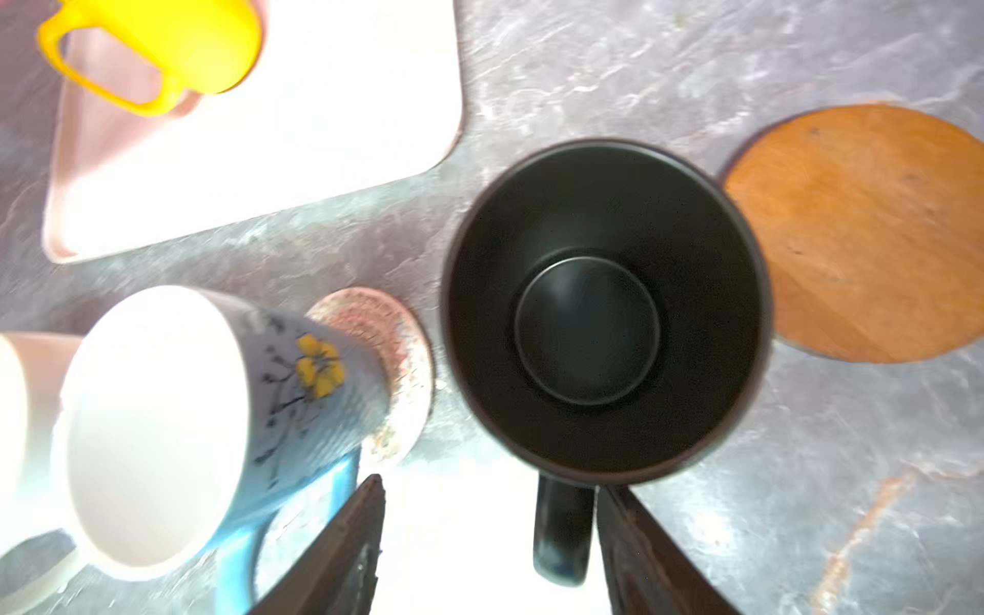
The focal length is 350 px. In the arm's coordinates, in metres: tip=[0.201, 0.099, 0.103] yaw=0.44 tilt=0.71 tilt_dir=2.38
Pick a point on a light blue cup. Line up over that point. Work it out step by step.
Light blue cup: pixel (254, 387)
Where the gripper would land: (535, 432)
Offset right in the image ≈ -0.063 m
Offset up in the image ≈ 0.028 m
Image right, in the arm's axes = (cos(yaw), sin(yaw)) = (cos(0.44), sin(0.44)) = (0.905, 0.426)
Image up, in the arm's axes = (-sin(yaw), cos(yaw)) = (-0.426, 0.905)
Move = offset right · image right + offset up · image up = -0.063 · (0.905, 0.426) + 0.028 · (-0.426, 0.905) = (-0.069, -0.001) m
New position = tip + move = (0.201, 0.099) + (-0.069, -0.001) = (0.132, 0.098) m
Length of the move = √((-0.069)² + (-0.001)²) = 0.069 m
Lined up already (within 0.02 m)? 0.069 ≥ 0.02, so no
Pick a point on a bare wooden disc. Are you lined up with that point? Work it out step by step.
Bare wooden disc: pixel (856, 188)
Where the gripper would land: (535, 432)
Offset right in the image ≈ 0.147 m
Offset up in the image ≈ 0.104 m
Image right, in the arm's axes = (cos(yaw), sin(yaw)) = (cos(0.44), sin(0.44)) = (0.905, 0.426)
Image up, in the arm's axes = (-sin(yaw), cos(yaw)) = (-0.426, 0.905)
Move = offset right · image right + offset up · image up = 0.147 · (0.905, 0.426) + 0.104 · (-0.426, 0.905) = (0.089, 0.157) m
New position = tip + move = (0.201, 0.099) + (0.089, 0.157) = (0.290, 0.256) m
Length of the move = √(0.089² + 0.157²) = 0.180 m
Lined up (within 0.02 m)? 0.180 ≥ 0.02, so no
